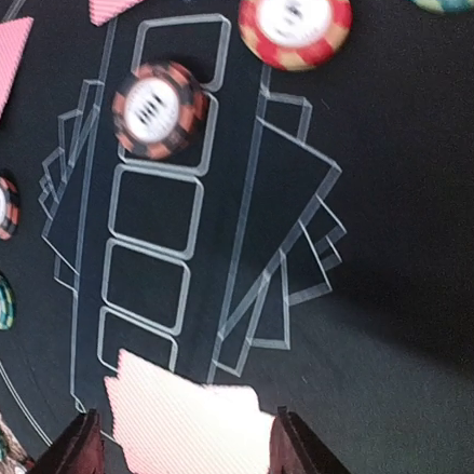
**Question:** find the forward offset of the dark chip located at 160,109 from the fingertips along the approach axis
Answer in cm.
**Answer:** 9.0

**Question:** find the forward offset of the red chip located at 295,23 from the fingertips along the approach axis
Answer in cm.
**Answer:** 7.0

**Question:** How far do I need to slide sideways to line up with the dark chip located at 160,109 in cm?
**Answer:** left by 1.1

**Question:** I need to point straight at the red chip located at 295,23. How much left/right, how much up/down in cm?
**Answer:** right by 3.8; up by 10.9

